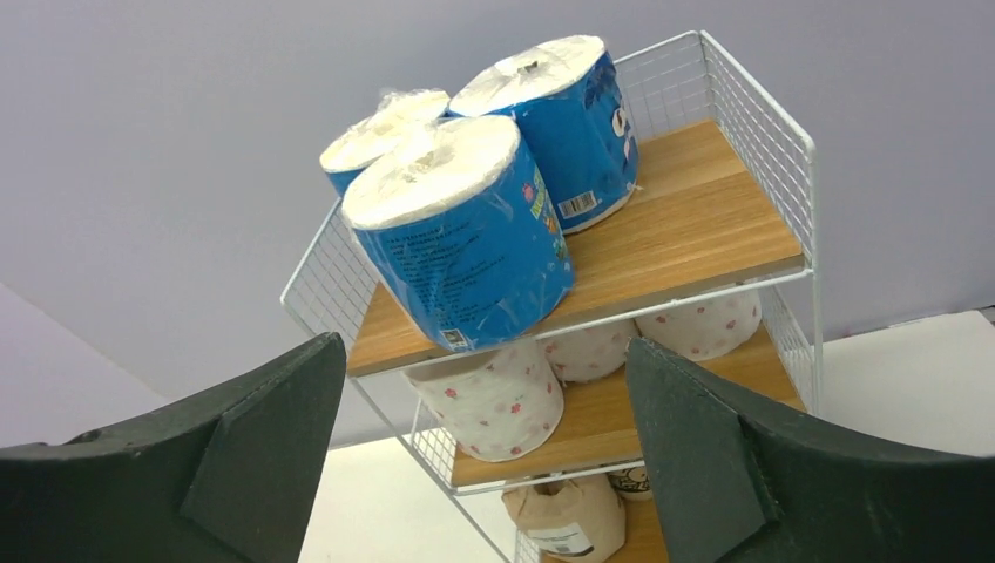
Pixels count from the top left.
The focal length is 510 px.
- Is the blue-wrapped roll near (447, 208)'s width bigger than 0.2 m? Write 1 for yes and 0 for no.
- 0
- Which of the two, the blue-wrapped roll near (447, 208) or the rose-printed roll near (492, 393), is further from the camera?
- The rose-printed roll
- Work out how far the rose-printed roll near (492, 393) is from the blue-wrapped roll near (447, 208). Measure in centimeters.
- 18.7 cm
